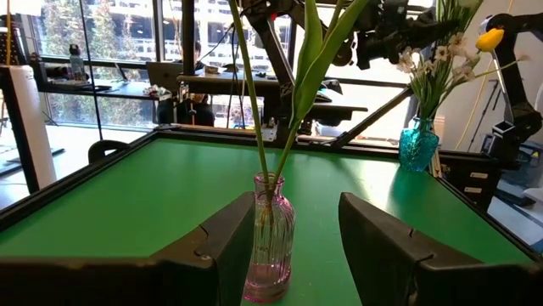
Longest visible extent of the teal vase @ x=417, y=145? [cm] Tell me briefly.
About 13.0 centimeters.

